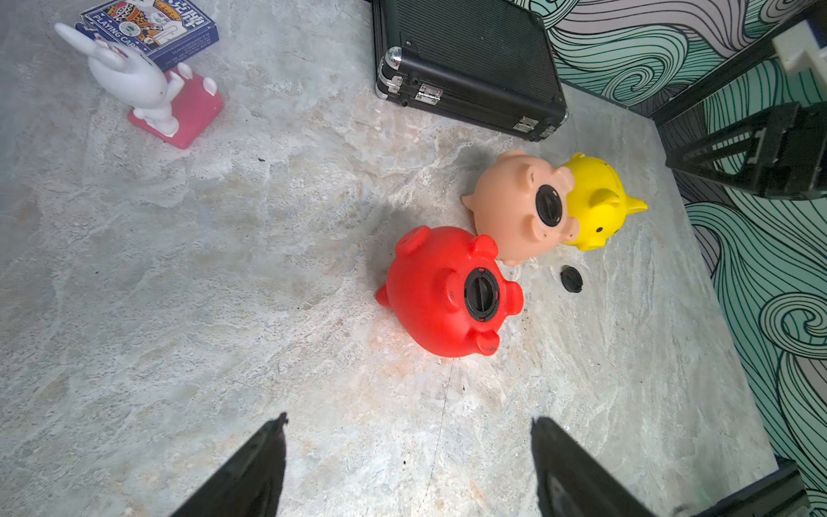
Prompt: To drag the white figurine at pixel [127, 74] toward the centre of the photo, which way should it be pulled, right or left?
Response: Right

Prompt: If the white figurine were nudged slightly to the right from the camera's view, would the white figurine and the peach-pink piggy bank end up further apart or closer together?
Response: Closer together

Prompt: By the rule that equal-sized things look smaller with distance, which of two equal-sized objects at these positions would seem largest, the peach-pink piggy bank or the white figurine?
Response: The white figurine

